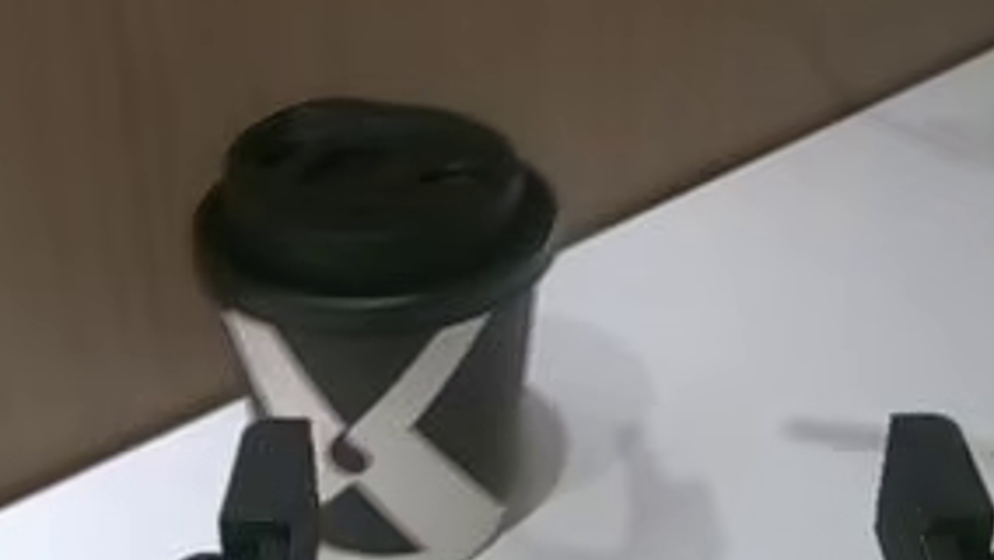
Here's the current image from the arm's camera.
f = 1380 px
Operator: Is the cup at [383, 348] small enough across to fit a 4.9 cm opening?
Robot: nope
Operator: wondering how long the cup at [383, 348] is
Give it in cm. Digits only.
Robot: 11.6
